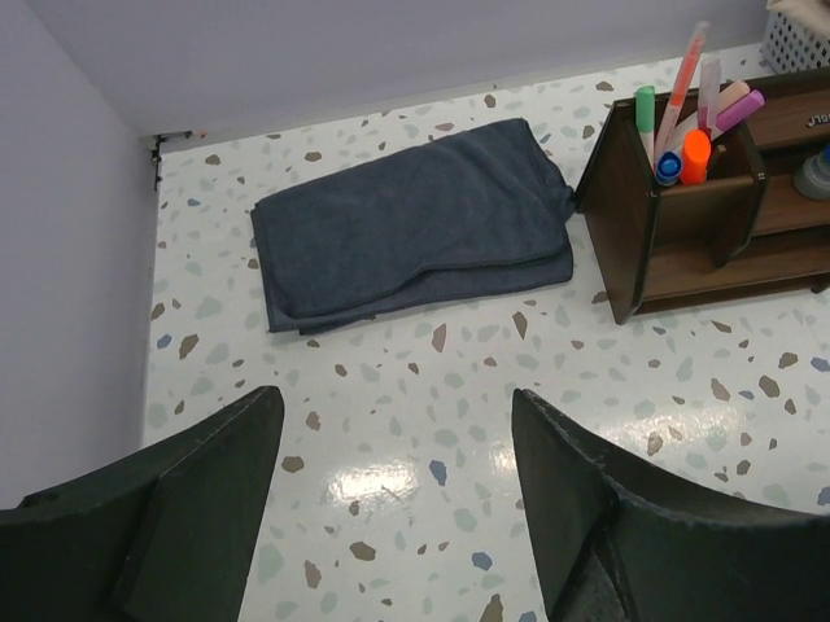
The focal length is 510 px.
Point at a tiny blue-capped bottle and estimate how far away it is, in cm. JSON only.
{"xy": [811, 180], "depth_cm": 37.8}
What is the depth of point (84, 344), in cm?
44.1
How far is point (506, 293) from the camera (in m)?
0.470
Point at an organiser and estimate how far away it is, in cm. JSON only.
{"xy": [733, 236], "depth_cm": 38.6}
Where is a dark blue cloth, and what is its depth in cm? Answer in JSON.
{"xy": [457, 217], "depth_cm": 49.2}
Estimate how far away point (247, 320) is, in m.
0.483
